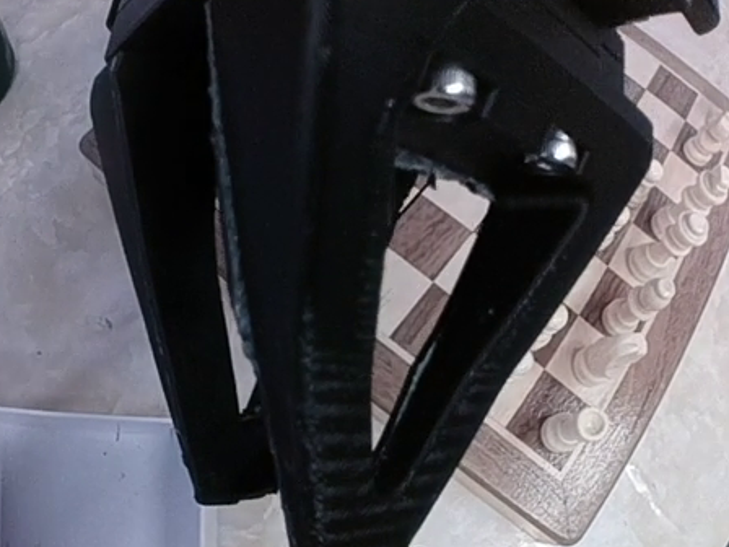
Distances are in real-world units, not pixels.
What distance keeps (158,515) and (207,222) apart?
6.82 inches

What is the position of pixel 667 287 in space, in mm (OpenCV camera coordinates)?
(118, 5, 203)

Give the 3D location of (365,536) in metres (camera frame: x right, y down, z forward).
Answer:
(0.000, 0.035, 0.071)

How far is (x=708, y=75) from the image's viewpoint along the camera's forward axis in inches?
13.81

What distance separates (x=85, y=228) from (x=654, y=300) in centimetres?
25.7

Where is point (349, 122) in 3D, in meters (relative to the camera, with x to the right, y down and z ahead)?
(-0.001, -0.013, 0.047)

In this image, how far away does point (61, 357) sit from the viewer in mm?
234

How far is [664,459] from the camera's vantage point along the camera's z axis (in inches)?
9.64

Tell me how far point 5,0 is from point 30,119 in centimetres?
12.4

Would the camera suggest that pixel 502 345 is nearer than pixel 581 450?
Yes

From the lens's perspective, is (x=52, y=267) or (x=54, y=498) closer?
(x=54, y=498)

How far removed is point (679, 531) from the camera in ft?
0.760

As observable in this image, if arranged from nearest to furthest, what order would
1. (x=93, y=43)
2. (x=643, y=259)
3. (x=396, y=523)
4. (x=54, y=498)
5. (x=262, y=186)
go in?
(x=262, y=186)
(x=396, y=523)
(x=54, y=498)
(x=643, y=259)
(x=93, y=43)

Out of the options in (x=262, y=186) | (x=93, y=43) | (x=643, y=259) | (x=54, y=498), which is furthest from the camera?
(x=93, y=43)

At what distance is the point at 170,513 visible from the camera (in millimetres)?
213

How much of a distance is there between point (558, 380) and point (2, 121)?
1.051 feet

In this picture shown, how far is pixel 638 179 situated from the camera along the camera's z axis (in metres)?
0.074

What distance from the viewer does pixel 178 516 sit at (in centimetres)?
21.3

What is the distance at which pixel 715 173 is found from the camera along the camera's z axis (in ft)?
0.709

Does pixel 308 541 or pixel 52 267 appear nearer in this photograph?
pixel 308 541

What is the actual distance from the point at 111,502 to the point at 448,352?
0.199 meters

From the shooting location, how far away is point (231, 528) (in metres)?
0.216

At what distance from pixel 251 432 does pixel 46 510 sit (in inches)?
6.96
